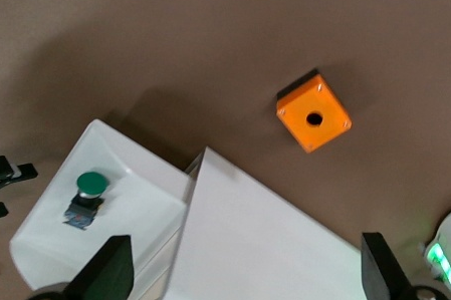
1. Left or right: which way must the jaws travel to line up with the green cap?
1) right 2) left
2)
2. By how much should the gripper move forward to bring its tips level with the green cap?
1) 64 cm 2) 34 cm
2)
